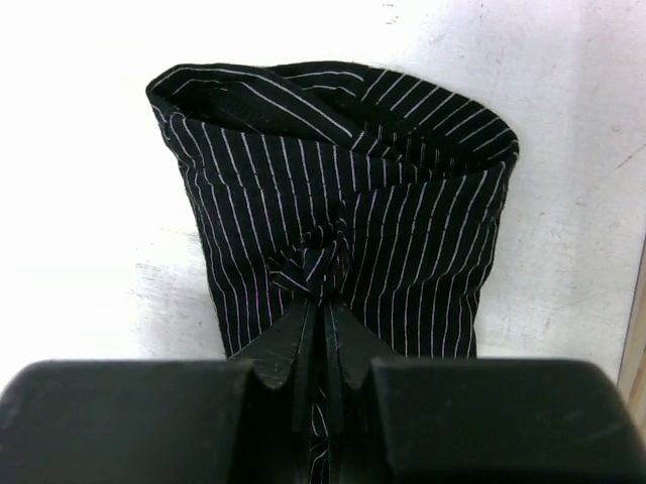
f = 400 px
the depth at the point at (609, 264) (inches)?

Looks like 5.6 in.

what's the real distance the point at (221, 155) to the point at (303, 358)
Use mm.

My estimate is 80 mm.

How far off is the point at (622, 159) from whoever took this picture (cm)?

Looks like 12.7 cm.

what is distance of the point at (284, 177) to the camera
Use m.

Around 0.136 m.

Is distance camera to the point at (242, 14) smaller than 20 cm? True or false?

true

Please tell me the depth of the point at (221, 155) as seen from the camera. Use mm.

Looks like 136 mm.

